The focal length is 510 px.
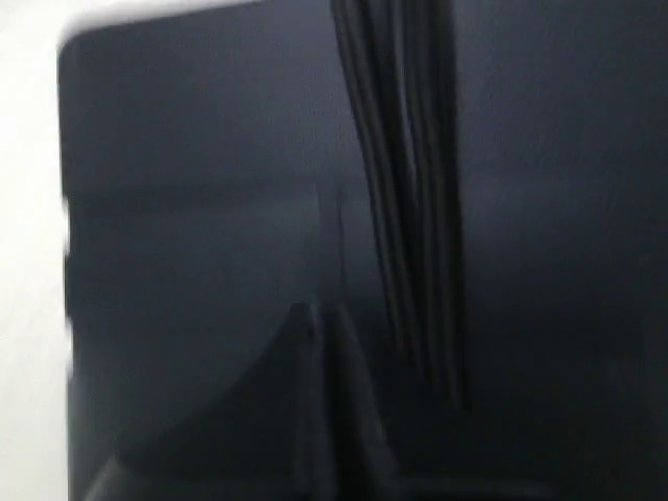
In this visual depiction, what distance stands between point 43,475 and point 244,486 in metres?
0.24

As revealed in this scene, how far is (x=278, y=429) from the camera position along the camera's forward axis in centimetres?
6.4

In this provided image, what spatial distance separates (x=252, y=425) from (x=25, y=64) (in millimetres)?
449

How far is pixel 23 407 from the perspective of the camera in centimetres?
25.4

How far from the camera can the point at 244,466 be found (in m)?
0.05

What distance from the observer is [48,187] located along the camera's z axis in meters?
0.33

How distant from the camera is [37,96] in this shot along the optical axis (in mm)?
388

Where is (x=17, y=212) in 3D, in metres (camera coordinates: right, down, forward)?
(-0.199, -0.009, 0.328)

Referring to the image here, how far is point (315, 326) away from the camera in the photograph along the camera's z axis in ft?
0.34

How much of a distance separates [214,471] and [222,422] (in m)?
0.01

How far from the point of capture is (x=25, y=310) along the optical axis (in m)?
0.28

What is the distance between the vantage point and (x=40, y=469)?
9.27 inches

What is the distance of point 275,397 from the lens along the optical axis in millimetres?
74

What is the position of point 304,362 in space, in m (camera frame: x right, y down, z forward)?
(-0.005, 0.023, 0.086)

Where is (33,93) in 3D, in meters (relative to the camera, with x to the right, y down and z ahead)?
(-0.224, -0.101, 0.390)
